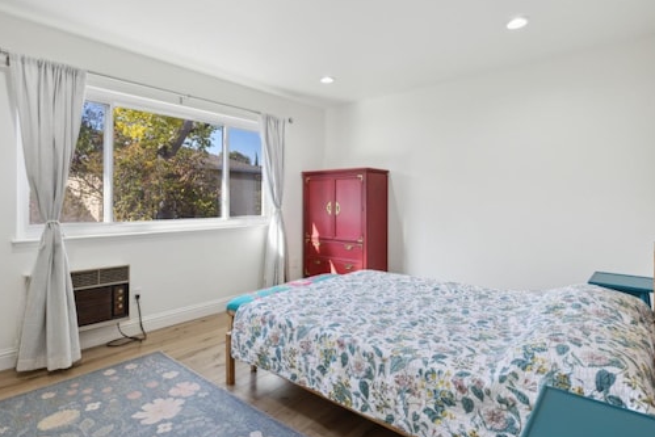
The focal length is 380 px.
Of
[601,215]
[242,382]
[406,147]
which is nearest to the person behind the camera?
[242,382]

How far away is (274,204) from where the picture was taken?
14.6 ft

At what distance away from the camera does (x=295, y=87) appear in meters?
4.32

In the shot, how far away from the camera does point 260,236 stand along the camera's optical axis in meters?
4.43

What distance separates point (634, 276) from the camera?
9.70ft

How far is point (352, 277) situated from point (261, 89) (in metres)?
2.49

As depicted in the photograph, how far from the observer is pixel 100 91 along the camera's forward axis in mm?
3107

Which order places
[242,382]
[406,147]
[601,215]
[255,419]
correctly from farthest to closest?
[406,147] > [601,215] > [242,382] > [255,419]

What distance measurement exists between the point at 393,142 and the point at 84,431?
3888 millimetres

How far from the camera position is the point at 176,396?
233cm

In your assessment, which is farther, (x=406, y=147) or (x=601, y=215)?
(x=406, y=147)

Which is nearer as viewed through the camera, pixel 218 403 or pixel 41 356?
pixel 218 403

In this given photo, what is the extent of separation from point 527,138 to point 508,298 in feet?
6.01

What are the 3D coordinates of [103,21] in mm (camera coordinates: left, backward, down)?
(1650, -2706, -1448)

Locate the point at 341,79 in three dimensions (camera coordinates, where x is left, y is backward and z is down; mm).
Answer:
(-152, -4032, -1501)

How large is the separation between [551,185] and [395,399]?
276 cm

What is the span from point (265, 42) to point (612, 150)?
120 inches

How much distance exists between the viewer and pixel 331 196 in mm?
4554

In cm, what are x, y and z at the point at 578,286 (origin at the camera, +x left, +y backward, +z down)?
(-136, -210, 37)

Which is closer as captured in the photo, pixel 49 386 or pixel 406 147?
pixel 49 386

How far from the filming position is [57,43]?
2.80 metres

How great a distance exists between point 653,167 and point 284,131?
11.6ft

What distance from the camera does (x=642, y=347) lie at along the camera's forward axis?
1.49 meters
